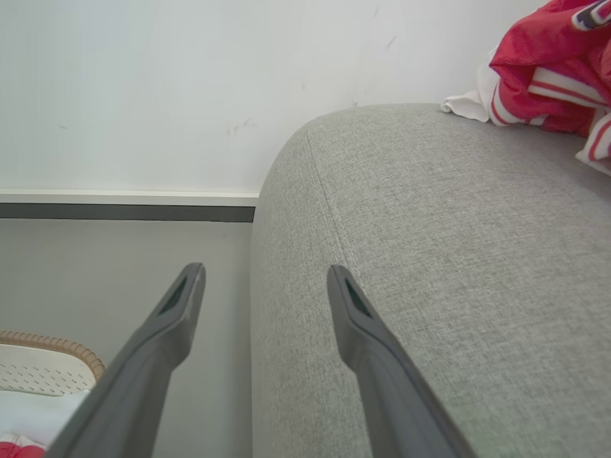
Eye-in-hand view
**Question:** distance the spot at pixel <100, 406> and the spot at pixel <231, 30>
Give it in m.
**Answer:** Roughly 0.506 meters in a straight line.

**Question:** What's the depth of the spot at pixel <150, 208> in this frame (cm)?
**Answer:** Approximately 60.1 centimeters.

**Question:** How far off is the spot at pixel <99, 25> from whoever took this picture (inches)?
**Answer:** Around 16.1 inches.

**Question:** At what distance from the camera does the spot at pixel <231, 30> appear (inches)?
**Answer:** Roughly 17.5 inches from the viewpoint.

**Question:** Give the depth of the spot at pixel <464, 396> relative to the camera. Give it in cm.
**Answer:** 10.6 centimeters or so.

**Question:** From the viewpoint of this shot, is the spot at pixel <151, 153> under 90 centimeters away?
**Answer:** Yes

